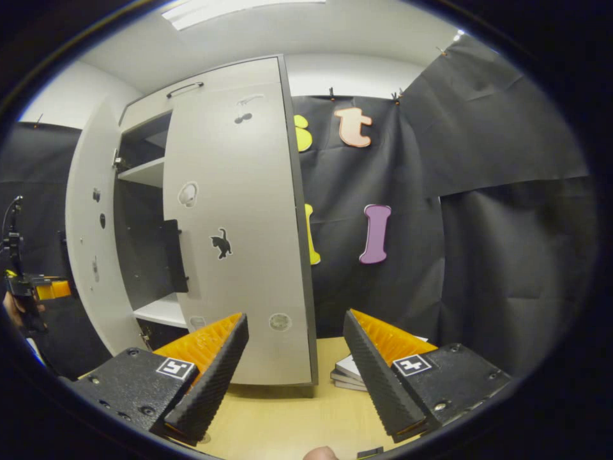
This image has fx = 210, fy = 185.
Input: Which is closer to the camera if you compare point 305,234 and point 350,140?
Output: It looks like point 305,234 is nearer.
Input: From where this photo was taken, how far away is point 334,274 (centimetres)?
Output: The depth is 86.0 cm.
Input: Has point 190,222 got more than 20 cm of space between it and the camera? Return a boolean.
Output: true
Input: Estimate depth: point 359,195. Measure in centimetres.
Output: About 85.3 cm.
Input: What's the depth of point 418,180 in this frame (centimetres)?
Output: I'd say 84.8 cm.
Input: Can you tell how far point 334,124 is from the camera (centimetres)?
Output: 85.5 cm.
